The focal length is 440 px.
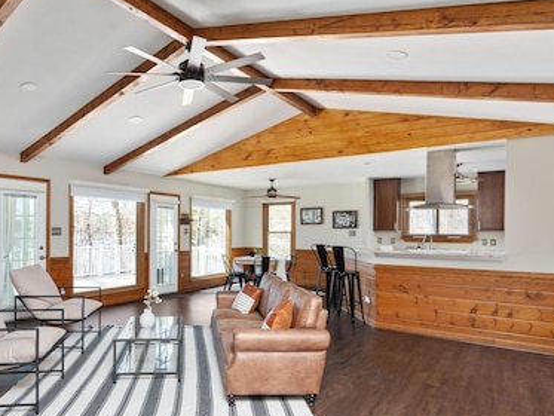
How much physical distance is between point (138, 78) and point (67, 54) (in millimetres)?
787

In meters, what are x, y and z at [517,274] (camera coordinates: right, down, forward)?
(2.61, 0.75, 5.37)

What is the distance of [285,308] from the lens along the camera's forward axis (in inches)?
137

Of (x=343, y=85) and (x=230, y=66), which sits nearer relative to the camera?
(x=230, y=66)

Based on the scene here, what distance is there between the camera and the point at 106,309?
6.84 meters

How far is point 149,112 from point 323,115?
254 centimetres

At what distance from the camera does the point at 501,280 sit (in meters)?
5.45

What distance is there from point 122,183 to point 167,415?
5.38 m

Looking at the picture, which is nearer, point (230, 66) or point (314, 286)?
point (230, 66)

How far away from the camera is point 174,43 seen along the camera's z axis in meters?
4.19

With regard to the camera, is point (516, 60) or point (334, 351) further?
point (334, 351)

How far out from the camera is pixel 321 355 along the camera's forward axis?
3.28 m

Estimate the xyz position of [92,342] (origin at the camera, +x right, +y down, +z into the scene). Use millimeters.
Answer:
(-2109, 1539, 4734)

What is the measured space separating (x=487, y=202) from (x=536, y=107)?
11.2ft

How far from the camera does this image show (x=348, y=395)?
141 inches

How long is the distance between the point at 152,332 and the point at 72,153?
3.59 metres

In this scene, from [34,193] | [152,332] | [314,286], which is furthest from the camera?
[314,286]

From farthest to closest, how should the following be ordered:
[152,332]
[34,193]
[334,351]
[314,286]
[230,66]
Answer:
[314,286] → [34,193] → [334,351] → [152,332] → [230,66]

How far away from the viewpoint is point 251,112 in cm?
646

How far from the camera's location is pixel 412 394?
3.72m

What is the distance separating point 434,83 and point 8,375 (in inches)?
189

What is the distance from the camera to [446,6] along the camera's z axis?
10.00 feet

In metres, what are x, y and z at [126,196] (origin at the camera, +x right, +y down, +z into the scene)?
(-2.70, -0.20, 7.61)
